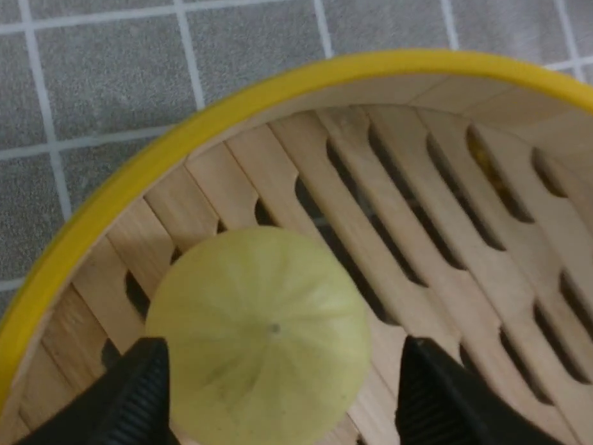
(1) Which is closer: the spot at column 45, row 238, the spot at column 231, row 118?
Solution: the spot at column 231, row 118
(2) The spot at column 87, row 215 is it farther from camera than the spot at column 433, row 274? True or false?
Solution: false
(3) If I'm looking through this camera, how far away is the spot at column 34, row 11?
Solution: approx. 19.3 cm
